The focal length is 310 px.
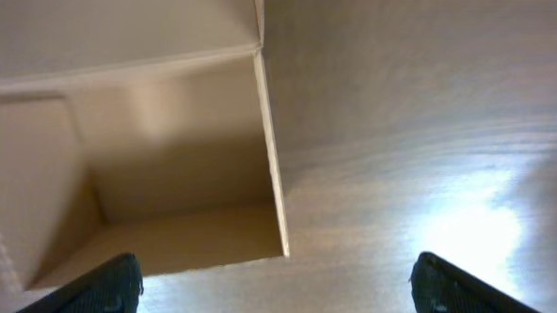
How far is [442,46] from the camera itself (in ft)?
0.859

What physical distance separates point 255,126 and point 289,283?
6.78 inches

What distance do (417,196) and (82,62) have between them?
0.294 metres

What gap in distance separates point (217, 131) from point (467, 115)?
8.99 inches

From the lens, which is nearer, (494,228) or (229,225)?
(229,225)

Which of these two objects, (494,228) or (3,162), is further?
(494,228)

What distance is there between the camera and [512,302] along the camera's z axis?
6.2 cm

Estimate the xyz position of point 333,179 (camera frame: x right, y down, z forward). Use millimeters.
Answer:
(52, 22, 291)

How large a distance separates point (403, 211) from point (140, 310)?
0.976ft

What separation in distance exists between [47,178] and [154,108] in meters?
0.100

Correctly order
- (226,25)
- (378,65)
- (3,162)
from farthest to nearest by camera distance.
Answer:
1. (378,65)
2. (3,162)
3. (226,25)

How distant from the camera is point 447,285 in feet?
0.250

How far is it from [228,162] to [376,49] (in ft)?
0.539

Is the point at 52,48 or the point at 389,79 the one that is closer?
the point at 52,48

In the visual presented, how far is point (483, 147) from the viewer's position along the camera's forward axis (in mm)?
287

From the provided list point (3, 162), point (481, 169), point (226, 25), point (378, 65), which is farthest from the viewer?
point (481, 169)

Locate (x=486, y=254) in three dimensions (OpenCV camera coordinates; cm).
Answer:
(22.2, 10.4, 31.9)

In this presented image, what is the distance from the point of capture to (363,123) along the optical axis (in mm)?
278

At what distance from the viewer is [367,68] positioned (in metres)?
0.265

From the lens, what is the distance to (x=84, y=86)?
261 millimetres

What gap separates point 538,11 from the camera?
0.255m

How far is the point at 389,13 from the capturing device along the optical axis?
25.4cm

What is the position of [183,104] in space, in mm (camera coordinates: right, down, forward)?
(-83, -45, 268)
